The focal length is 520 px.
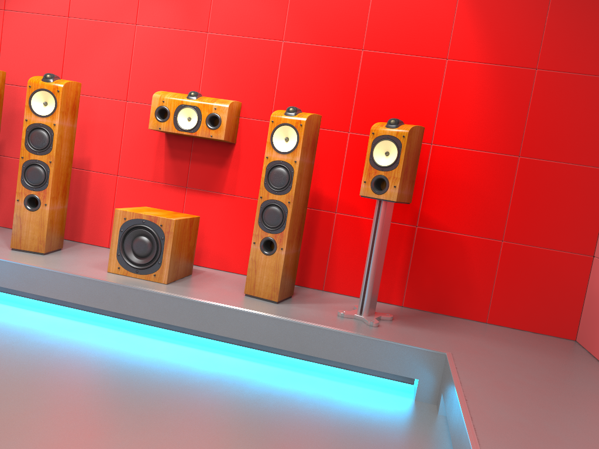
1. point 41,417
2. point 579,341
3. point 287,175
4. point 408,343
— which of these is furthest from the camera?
point 579,341

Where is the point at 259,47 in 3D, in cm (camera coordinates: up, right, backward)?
(111, -25, -325)

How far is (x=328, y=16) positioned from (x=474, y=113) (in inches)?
41.6

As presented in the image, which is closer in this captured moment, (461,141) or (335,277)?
(461,141)

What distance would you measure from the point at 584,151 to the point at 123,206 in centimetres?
287

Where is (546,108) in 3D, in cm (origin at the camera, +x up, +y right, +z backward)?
(66, 141, -295)

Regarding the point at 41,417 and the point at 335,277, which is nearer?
the point at 41,417

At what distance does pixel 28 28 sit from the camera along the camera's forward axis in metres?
3.56

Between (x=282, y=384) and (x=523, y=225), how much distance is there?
5.55ft

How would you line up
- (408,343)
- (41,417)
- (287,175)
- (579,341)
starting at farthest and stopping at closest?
(579,341) > (287,175) > (408,343) > (41,417)

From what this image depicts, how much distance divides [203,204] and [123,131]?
0.74 metres

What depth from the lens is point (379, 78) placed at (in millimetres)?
3123

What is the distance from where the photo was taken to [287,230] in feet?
8.97

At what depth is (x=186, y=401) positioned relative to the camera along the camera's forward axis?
2.05 meters

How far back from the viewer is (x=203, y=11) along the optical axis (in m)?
3.31

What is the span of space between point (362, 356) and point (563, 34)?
2117 mm

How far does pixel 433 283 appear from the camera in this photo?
124 inches

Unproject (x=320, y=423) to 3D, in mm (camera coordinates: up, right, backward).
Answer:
(-784, 84, -2042)

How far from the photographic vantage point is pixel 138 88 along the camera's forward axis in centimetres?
343

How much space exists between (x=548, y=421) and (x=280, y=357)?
1320mm

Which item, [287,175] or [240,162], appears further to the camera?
[240,162]

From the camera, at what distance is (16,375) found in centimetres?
204

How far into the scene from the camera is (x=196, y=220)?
10.1 ft
